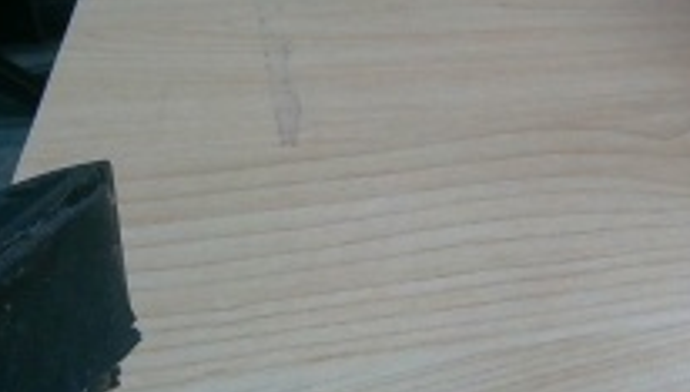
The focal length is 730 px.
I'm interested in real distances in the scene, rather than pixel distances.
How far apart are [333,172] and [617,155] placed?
0.086 m

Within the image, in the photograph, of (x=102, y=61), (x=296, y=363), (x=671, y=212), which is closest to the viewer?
(x=296, y=363)

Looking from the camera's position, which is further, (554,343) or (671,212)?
(671,212)

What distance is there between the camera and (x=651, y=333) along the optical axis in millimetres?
162

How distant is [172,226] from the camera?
0.649ft

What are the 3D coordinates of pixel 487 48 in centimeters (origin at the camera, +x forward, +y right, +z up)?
(27.0, 5.4, 5.6)

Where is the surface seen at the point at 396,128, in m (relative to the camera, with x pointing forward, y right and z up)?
(0.230, 0.017, 0.021)

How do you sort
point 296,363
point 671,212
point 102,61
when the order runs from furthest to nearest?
point 102,61 > point 671,212 > point 296,363

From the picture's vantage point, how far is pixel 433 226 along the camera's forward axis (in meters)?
0.194

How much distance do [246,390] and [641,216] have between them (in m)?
0.114

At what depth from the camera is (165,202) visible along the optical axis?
205 mm

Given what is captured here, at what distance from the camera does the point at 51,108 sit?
246 mm

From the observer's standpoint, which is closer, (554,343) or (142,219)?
(554,343)

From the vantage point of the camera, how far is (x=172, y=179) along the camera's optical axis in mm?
213

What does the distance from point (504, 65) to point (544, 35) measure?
3.2cm

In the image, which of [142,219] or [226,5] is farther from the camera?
[226,5]

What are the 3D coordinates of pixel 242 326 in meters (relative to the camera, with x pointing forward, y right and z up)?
(0.169, -0.023, -0.030)

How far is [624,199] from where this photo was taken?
19.9 centimetres

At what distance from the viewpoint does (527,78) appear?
253mm

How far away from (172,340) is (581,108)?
14.9 cm

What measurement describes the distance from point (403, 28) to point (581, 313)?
0.153 metres

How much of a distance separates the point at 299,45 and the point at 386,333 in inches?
5.66

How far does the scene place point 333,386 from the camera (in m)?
0.156
